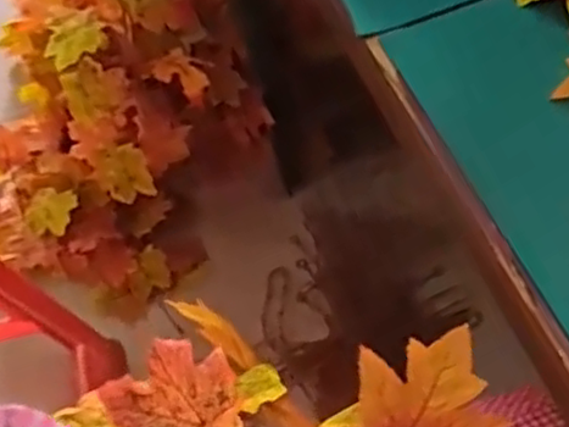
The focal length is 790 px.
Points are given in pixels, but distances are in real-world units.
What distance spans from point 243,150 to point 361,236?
26.8 cm

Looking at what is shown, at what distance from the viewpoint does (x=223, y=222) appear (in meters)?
1.345

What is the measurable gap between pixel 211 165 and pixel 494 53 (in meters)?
0.938

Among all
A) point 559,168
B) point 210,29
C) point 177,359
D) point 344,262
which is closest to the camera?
point 559,168

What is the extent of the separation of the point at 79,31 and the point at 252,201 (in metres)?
0.476

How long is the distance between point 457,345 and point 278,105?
85.9 cm

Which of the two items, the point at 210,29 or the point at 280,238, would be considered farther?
the point at 280,238

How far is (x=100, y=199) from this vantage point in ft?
4.206

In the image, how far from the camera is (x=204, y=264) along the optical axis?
1291mm

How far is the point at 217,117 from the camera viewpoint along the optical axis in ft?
4.354

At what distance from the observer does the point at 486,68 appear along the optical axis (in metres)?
0.463

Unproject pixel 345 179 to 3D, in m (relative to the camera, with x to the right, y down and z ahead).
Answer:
(0.099, -0.054, 1.268)

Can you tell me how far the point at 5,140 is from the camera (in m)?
1.279

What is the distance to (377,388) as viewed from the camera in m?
0.404

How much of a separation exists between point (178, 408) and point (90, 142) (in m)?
0.673

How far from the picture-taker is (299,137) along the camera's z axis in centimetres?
129.8

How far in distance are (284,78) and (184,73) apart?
18.7 centimetres

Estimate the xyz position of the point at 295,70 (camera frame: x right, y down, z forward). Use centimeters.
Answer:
(1.7, -21.2, 116.7)

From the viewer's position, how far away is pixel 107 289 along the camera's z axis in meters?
1.287

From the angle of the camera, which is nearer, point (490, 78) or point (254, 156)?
point (490, 78)

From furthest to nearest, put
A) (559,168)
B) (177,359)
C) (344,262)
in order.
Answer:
(344,262) > (177,359) > (559,168)

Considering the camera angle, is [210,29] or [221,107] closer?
[210,29]

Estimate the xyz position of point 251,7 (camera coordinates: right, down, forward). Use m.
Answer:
(-0.043, -0.273, 1.053)
